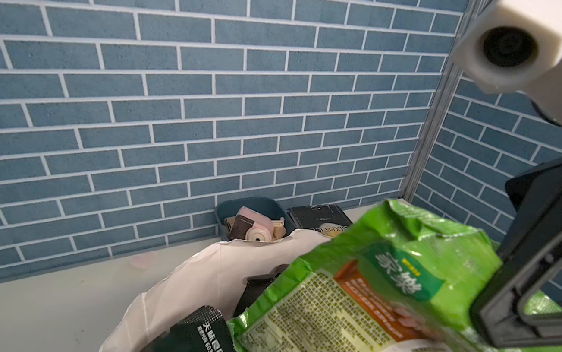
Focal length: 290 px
Of the spot at (346, 67) and the spot at (510, 30), the lower depth value goes to the spot at (510, 30).
The spot at (57, 185) has a depth from the camera of 50 cm.
A string stretched from the spot at (101, 71) to the spot at (57, 185) would measure 21 cm.
The actual distance between the spot at (510, 30) and the spot at (311, 49) is close to 56 cm.
Measured from the camera, the spot at (101, 71) is 48 cm away.
Between the spot at (542, 68) and the spot at (80, 271), the one lying at greater depth is the spot at (80, 271).
The estimated distance from the spot at (542, 68) to the spot at (80, 271) is 68 cm.
The distance between the lens and the spot at (311, 49) is 65 cm.
